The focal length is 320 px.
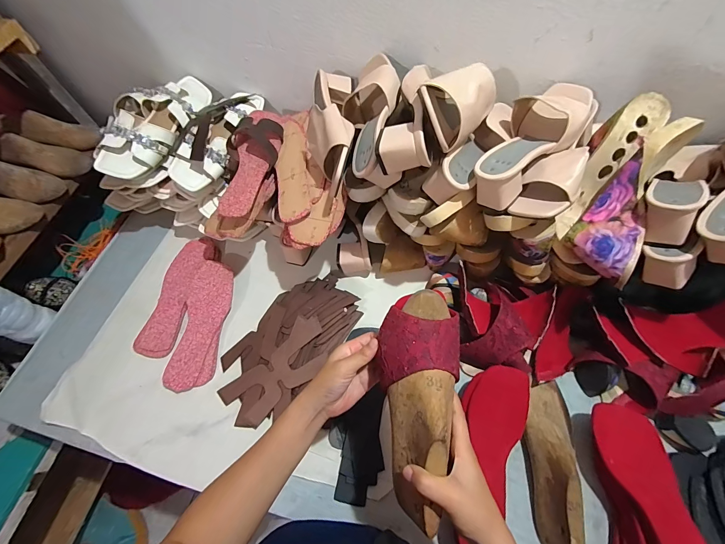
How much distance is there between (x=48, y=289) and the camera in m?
0.806

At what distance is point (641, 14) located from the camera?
0.412 metres

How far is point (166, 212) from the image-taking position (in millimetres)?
769

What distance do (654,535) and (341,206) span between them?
595 millimetres

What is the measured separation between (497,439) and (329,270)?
41.7 centimetres

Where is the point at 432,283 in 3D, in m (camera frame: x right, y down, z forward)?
(0.131, 0.021, 0.602)

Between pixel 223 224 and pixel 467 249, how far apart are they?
0.428 m

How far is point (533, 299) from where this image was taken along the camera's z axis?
0.555 m

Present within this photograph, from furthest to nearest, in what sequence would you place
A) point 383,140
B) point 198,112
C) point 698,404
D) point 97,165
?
point 198,112 → point 97,165 → point 698,404 → point 383,140

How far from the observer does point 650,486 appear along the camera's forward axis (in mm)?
424

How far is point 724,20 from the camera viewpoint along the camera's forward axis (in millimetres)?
397

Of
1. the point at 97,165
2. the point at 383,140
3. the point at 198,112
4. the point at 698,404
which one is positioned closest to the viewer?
the point at 383,140

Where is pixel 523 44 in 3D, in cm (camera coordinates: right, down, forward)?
(23.8, -33.6, 47.4)

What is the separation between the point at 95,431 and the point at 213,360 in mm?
214

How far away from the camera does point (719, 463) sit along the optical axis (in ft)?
1.538

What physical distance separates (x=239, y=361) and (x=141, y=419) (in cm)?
18.1

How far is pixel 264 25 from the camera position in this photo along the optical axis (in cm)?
55.8

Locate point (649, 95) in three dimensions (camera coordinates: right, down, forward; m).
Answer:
(0.398, -0.245, 0.446)

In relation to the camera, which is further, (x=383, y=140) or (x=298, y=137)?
(x=298, y=137)

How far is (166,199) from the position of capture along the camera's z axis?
2.151 feet

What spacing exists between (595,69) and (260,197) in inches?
21.93

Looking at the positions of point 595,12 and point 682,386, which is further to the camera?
point 682,386

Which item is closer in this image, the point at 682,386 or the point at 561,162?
the point at 561,162
